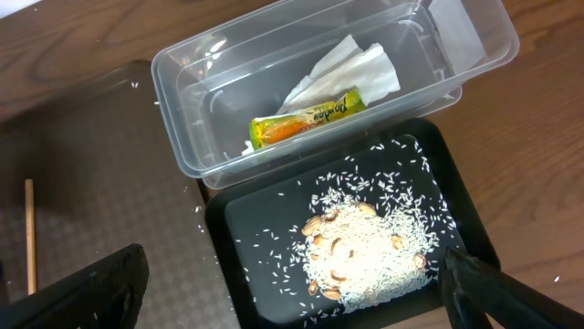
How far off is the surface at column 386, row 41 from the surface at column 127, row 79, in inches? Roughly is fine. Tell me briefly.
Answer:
Straight-line distance, the surface at column 127, row 79 to the surface at column 386, row 41: 13 inches.
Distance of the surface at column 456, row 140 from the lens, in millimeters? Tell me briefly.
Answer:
The surface at column 456, row 140 is at a depth of 344 millimeters.
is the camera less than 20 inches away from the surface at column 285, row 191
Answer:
yep
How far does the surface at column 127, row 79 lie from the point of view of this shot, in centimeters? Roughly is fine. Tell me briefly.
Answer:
In camera coordinates, the surface at column 127, row 79 has a depth of 40 centimeters.
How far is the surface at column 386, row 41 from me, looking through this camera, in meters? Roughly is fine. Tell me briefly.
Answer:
The camera sees the surface at column 386, row 41 at a depth of 0.37 meters.
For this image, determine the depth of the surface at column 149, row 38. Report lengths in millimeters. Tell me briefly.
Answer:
The depth of the surface at column 149, row 38 is 402 millimeters.
